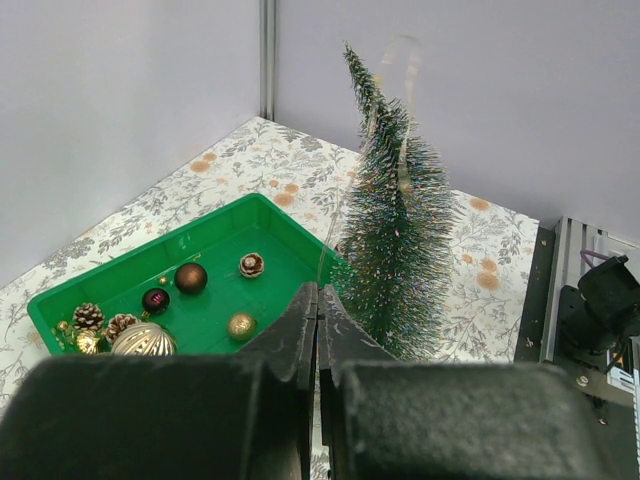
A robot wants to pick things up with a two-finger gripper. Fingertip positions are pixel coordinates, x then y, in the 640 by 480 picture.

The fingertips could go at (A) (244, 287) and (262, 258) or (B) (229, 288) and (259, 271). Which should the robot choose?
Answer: A

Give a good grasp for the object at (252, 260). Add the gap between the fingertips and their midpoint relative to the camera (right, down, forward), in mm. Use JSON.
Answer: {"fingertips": [[235, 278], [268, 267]], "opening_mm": 57, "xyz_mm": [-110, 47, 621]}

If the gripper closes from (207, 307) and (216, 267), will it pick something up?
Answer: No

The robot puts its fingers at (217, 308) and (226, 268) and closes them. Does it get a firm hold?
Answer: No

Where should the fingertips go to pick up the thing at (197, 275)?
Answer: [[168, 290], [215, 279]]

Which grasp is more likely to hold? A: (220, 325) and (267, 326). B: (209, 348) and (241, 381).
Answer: A

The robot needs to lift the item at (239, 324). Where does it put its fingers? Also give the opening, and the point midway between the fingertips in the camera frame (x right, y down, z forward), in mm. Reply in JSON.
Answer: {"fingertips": [[220, 321], [264, 344]], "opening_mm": 73, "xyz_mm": [-111, 124, 545]}

